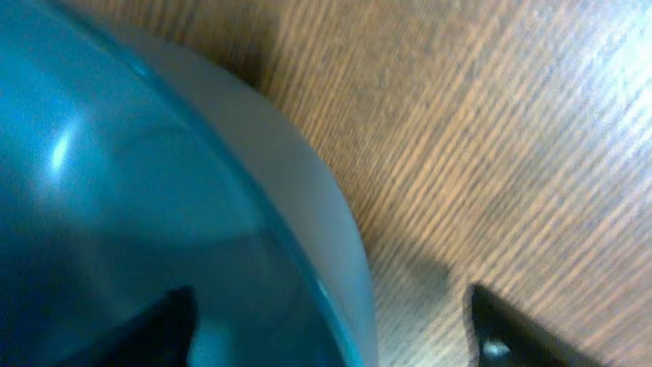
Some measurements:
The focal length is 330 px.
* **camera depth of point [378, 123]:** 10 centimeters
* **point [450, 58] camera range:** 9 centimeters
* **farther object (point [497, 64] | point [128, 260]):** Point [128, 260]
* **camera depth of point [238, 284]:** 12 centimeters
* **measured depth of point [342, 106]:** 10 centimeters
